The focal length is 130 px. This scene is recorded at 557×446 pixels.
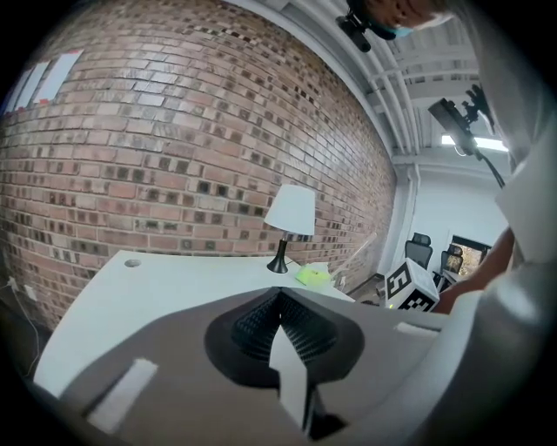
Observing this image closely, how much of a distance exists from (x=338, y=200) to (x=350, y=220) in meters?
0.33

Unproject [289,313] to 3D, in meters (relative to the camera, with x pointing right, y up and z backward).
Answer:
(0.009, -0.071, -0.091)

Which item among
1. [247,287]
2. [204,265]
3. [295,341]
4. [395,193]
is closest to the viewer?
[295,341]

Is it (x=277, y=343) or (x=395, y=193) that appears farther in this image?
(x=395, y=193)

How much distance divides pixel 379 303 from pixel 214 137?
72.5cm

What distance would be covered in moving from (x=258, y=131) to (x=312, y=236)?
0.71m

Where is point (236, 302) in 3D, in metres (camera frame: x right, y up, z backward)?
(-0.028, -0.054, -0.078)

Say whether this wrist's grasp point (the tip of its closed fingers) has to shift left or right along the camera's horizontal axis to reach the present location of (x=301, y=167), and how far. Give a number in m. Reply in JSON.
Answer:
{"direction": "right", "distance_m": 0.132}

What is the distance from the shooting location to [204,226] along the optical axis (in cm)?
50.5

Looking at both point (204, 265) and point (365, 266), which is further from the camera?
point (365, 266)

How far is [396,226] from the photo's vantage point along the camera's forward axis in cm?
233.0

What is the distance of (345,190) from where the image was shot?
1038 millimetres

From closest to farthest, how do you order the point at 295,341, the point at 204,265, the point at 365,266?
the point at 295,341 < the point at 204,265 < the point at 365,266

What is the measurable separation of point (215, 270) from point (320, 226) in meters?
0.74

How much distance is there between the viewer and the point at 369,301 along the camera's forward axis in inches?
8.47

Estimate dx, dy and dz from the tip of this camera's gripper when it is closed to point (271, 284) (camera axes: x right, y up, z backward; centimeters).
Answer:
(-3.1, -16.8, -33.3)

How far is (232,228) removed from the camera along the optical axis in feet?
1.89

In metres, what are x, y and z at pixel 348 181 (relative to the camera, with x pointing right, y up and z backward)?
(0.623, 0.359, -1.045)

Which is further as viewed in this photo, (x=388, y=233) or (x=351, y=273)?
(x=388, y=233)

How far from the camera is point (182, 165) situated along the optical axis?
412 mm

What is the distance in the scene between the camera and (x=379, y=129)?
4.533 ft

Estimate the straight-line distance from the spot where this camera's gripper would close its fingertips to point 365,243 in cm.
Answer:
38.1

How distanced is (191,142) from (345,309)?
0.62m

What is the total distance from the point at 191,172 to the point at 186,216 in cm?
17.4

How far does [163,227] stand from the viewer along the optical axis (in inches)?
16.31

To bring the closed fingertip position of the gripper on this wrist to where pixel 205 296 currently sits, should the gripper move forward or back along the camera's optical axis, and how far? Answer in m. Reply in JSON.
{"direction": "forward", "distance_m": 0.190}

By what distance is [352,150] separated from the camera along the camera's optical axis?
1017 mm
